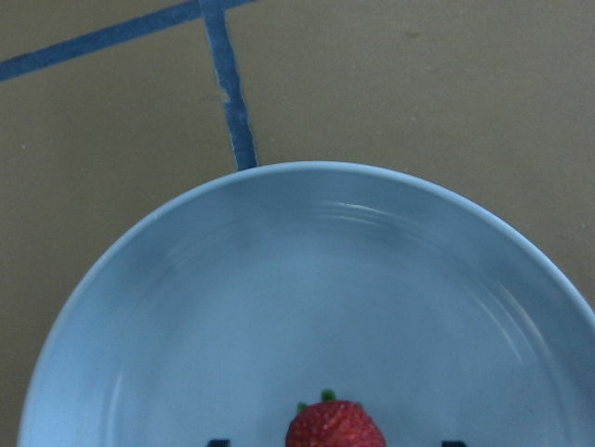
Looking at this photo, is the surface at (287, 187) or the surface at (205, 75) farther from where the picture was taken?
surface at (205, 75)
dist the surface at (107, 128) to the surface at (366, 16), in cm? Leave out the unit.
11.9
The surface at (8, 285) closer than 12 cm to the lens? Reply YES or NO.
NO
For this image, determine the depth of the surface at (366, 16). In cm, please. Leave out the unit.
17.5
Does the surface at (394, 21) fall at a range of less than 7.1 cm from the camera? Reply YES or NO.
NO
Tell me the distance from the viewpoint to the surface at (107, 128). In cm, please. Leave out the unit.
18.6
